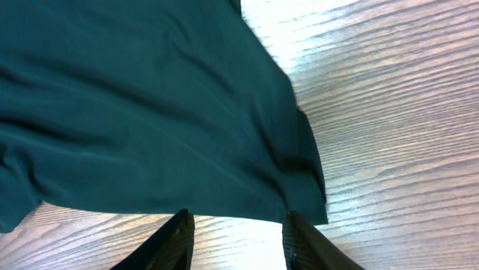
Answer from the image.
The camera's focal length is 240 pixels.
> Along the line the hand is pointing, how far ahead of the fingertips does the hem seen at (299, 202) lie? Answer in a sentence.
The hem seen at (299, 202) lies ahead of the gripper tips, along the gripper axis, by 12.7 centimetres.
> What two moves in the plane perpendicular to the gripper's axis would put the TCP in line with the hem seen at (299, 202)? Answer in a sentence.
It's 6.4 centimetres to the right and 9.7 centimetres down in the gripper's frame.
